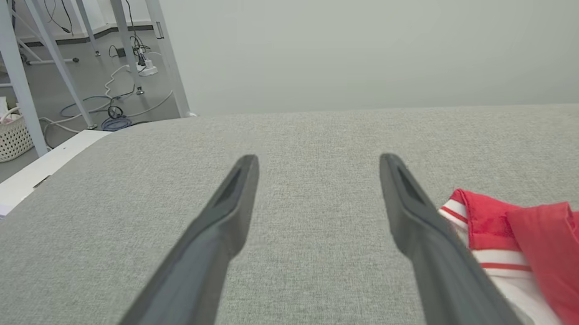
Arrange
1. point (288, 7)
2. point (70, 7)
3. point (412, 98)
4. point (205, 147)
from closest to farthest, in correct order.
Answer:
point (205, 147) < point (288, 7) < point (412, 98) < point (70, 7)

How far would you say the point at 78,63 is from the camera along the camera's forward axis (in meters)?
2.182

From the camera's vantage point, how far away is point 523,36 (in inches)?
22.16

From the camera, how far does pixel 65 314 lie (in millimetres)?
226

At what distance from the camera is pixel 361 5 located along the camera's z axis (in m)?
0.566

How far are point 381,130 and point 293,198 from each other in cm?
16.0

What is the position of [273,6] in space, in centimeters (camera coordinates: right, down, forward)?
(-3.1, -31.2, 58.7)

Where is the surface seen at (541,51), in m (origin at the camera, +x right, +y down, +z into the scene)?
(0.524, -0.231, 0.576)

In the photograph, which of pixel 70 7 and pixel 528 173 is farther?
pixel 70 7

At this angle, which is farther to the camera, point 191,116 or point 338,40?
point 191,116

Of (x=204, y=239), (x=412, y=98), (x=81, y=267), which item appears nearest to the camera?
(x=204, y=239)

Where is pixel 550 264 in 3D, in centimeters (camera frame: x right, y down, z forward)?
(15.2, 6.0, 16.8)

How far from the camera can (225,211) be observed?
7.9 centimetres

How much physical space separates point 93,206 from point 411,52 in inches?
23.91

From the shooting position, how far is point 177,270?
2.57 inches

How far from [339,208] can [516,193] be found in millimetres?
159

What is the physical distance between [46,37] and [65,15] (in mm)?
1498

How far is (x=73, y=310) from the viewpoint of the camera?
227 mm

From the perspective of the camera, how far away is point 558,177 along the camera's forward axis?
10.68 inches

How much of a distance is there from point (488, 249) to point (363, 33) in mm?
510

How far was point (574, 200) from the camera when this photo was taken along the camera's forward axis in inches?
9.76

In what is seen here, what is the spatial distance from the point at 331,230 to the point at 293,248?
0.115 feet

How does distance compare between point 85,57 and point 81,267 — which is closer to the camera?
point 81,267
